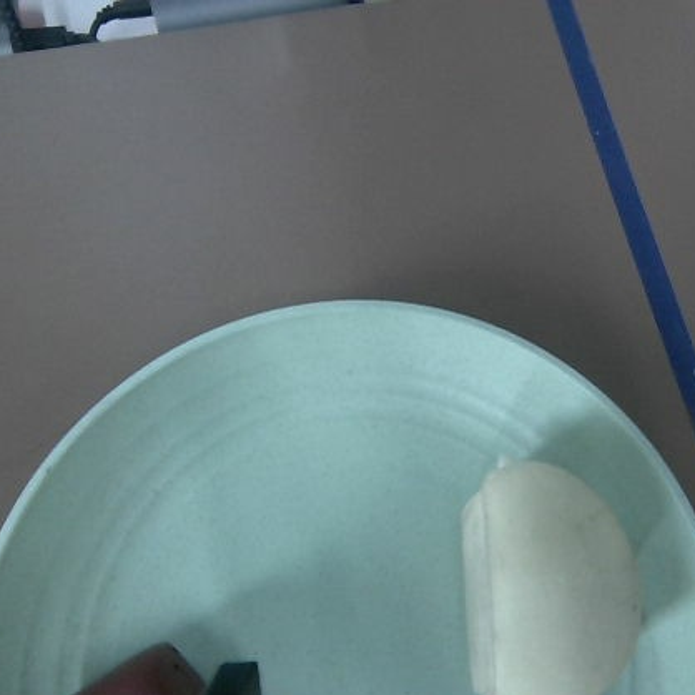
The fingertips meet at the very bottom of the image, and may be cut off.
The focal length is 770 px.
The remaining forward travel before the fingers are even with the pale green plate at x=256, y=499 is 70 mm.
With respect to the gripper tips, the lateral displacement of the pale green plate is 64 mm left.
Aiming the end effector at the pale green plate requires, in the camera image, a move up.
